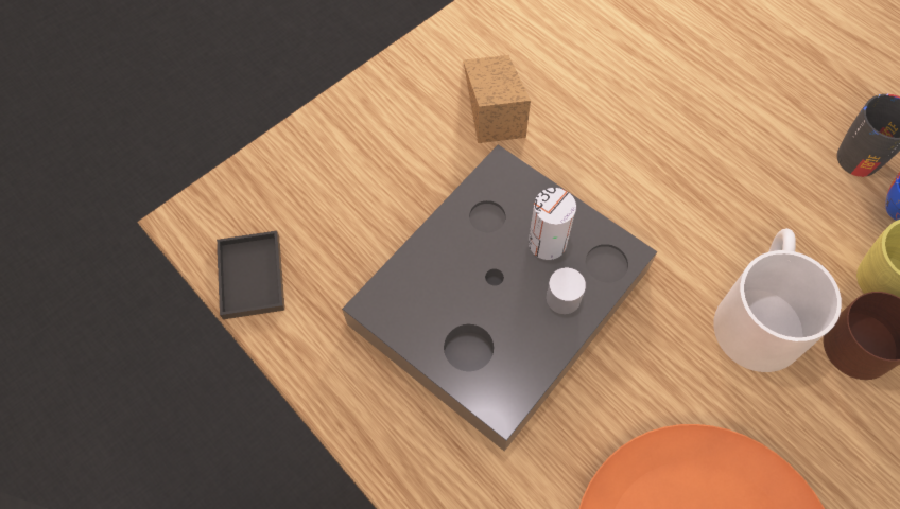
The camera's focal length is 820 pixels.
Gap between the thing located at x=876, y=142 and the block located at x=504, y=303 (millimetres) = 222 millimetres
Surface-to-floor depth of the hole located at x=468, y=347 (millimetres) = 21 millimetres
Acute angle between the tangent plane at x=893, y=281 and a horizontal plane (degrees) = 87°
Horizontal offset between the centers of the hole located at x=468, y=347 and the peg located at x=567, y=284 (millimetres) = 93 millimetres
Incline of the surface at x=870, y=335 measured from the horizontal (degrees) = 0°
